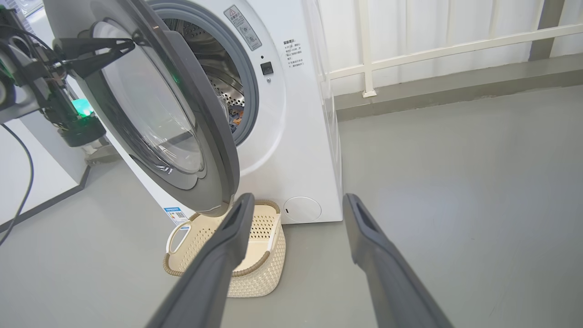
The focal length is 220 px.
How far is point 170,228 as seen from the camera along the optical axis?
2.571 feet

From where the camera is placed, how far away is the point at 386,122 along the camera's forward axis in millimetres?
964

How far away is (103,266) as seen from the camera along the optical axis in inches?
28.13

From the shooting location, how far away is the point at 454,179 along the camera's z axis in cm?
61.1

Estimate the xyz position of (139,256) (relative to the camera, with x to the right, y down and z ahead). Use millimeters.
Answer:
(-494, 303, 712)

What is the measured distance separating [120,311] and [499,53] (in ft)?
5.529

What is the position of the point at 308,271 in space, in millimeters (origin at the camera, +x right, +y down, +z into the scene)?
(40, 250, 512)

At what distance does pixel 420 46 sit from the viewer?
0.968 m

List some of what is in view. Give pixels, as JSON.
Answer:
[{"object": "drum", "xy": [223, 86]}, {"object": "clothes", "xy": [234, 114]}]

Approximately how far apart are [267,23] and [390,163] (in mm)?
578

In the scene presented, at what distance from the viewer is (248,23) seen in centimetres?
38.2

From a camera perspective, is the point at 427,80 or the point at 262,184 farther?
the point at 427,80

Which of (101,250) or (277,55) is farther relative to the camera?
(101,250)

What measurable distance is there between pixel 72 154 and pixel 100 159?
154mm

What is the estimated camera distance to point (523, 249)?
0.415 meters

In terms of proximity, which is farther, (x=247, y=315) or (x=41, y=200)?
(x=41, y=200)

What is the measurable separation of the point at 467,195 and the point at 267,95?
1.821ft

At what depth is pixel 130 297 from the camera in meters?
0.588
